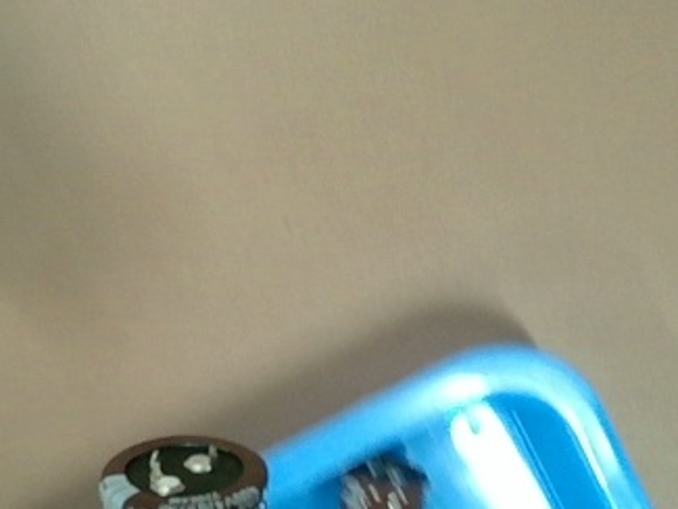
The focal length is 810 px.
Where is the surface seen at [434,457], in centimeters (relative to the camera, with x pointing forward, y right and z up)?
(29.7, 3.4, -7.4)

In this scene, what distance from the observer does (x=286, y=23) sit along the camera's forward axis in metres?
0.279

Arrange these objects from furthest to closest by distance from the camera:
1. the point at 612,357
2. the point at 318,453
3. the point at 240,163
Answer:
the point at 612,357, the point at 240,163, the point at 318,453

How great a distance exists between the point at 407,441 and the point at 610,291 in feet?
0.293

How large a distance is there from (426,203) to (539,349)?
0.067 metres

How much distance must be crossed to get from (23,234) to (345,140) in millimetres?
117

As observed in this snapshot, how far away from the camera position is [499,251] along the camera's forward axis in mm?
295

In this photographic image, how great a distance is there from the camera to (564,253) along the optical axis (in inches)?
11.70

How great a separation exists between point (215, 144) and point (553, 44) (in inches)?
4.71

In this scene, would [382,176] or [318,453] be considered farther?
[382,176]

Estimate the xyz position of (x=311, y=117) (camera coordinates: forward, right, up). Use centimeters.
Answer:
(28.3, -1.0, 4.7)

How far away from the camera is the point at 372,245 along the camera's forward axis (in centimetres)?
28.9

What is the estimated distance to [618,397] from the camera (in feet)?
1.000

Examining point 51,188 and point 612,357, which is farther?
point 612,357

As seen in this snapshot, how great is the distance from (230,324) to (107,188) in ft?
0.211

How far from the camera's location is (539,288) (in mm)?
298

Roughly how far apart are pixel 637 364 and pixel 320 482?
12.2cm

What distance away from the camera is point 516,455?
0.987 ft

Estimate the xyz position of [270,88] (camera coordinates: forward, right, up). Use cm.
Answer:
(28.0, -2.4, 5.6)

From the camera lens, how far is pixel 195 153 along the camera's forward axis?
0.279 m

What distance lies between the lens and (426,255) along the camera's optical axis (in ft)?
0.958

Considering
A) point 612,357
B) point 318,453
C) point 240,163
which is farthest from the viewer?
point 612,357
